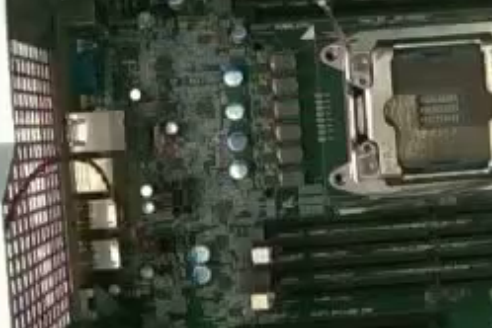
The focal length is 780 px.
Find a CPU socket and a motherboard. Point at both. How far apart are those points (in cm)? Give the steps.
CPU socket: at (437, 101), depth ≈ 35.3 cm
Motherboard: at (433, 157), depth ≈ 35.3 cm
Difference across the image ≈ 2.5 cm
Depth difference = 35.3 - 35.3 = 0.0 cm
Total distance = √(difference across the image² + depth difference²) = √(2.5² + 0.0²) = 2.5 cm
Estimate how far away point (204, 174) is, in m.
0.356
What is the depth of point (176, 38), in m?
0.355
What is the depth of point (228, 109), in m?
0.347
